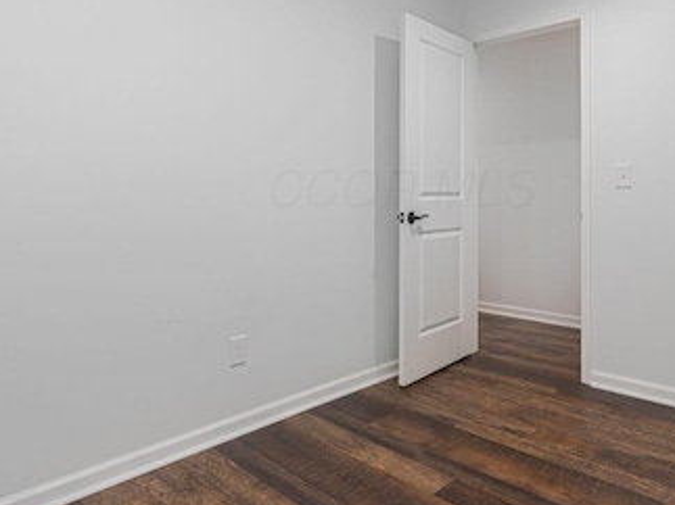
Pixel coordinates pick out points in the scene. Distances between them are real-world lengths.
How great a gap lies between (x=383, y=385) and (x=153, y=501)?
4.39ft

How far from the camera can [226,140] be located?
2.34 m

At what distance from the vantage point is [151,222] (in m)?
2.17

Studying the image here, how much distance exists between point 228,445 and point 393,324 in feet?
3.75

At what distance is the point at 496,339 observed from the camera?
386 cm

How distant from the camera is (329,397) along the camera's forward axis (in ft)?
9.31

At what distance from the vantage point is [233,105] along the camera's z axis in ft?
7.69

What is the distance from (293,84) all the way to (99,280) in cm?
121

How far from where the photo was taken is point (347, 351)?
294cm

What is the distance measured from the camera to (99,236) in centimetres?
205

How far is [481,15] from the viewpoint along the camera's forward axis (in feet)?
10.5

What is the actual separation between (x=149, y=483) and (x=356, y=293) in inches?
50.2

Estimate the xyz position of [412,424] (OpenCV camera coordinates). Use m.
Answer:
(0.36, 0.77, 2.51)

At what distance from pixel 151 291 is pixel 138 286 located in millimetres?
53

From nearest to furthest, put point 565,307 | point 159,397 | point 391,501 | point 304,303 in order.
point 391,501, point 159,397, point 304,303, point 565,307

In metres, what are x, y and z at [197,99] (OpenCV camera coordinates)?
(-0.57, -0.65, 2.23)

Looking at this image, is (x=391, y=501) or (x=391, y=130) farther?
(x=391, y=130)

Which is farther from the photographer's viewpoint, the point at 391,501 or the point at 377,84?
the point at 377,84

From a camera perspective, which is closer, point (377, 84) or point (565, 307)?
point (377, 84)

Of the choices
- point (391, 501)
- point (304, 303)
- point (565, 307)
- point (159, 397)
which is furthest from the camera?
point (565, 307)

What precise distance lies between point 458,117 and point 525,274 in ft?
6.03

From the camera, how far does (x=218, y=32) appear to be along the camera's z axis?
226cm

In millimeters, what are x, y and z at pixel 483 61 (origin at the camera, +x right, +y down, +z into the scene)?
(1333, -1733, 4484)
